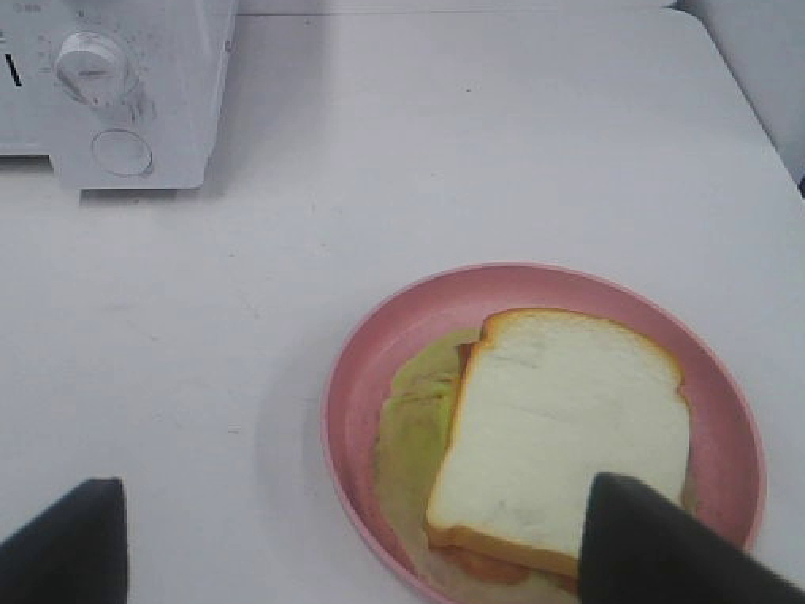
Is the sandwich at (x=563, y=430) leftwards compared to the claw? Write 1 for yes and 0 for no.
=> 0
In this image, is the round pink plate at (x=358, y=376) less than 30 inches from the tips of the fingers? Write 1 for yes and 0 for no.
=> 1
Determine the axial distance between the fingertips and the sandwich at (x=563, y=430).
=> 215 millimeters
